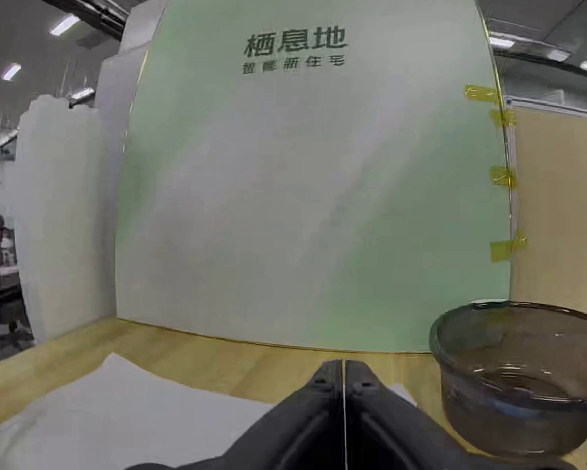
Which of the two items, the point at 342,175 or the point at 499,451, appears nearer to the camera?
the point at 499,451

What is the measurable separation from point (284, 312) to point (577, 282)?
2.985ft

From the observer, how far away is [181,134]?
2.426 feet

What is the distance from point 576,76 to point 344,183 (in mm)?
6883

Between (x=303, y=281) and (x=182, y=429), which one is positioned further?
(x=303, y=281)

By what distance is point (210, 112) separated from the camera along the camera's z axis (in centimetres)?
73.4

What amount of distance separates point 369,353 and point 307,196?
16.19 inches

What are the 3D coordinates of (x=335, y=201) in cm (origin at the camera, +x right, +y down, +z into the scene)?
(9.8, -8.0, 68.5)

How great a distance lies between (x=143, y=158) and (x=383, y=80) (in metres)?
0.69

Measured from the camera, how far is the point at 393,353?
0.64 meters

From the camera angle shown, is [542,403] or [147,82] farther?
[147,82]

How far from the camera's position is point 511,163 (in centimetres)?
64.2

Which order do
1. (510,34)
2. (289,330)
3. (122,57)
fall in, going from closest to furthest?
(289,330) → (122,57) → (510,34)

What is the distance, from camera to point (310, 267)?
684mm

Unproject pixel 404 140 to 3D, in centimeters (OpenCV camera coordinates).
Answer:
(27.6, -24.2, 67.3)

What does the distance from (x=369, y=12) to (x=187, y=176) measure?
72.1 centimetres

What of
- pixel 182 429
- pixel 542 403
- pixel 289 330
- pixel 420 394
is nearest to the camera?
pixel 542 403

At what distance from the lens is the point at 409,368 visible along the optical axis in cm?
56.4

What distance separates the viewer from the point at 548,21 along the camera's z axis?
288.0 cm

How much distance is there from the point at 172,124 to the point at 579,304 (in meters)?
1.37

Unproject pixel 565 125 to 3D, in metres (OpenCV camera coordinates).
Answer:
(0.851, -0.368, 0.599)

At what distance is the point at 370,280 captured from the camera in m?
0.67

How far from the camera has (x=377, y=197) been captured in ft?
2.21
